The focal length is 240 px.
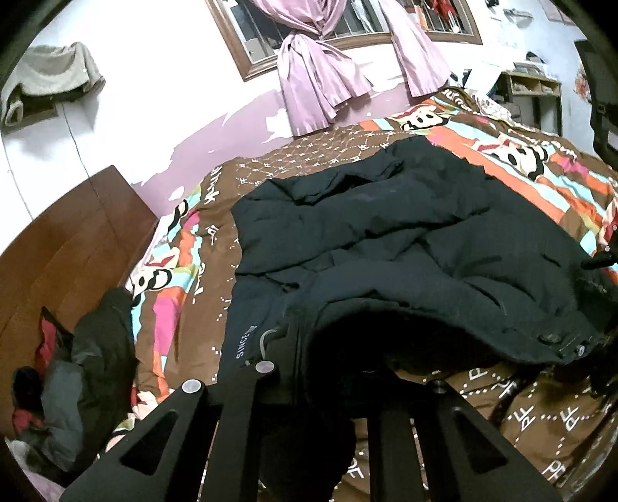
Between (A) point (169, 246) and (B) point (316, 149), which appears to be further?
(B) point (316, 149)

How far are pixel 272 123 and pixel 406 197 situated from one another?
41.07 inches

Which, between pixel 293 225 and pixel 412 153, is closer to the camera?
pixel 293 225

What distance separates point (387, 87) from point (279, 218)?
1.22 metres

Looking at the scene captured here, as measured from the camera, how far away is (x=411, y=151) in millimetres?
488

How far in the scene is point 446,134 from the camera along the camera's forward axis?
2.504 feet

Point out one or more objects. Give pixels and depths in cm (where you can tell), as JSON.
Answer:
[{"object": "black jacket", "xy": [386, 251], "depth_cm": 32.2}, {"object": "brown bedspread", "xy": [541, 417]}]

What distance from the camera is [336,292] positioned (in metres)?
0.10

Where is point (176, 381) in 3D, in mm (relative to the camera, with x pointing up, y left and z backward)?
(-222, 242, -339)

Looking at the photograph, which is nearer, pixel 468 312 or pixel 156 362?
pixel 468 312

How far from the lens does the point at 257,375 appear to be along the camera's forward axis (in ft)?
0.24

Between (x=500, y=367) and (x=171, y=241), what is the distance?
3.264 feet

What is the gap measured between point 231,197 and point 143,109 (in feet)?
2.77

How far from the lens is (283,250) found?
363mm

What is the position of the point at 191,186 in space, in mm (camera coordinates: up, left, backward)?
(421, 680, -1200)

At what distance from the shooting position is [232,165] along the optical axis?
92.8 cm

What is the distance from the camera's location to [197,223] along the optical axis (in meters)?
0.82

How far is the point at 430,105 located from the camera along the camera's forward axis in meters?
0.98
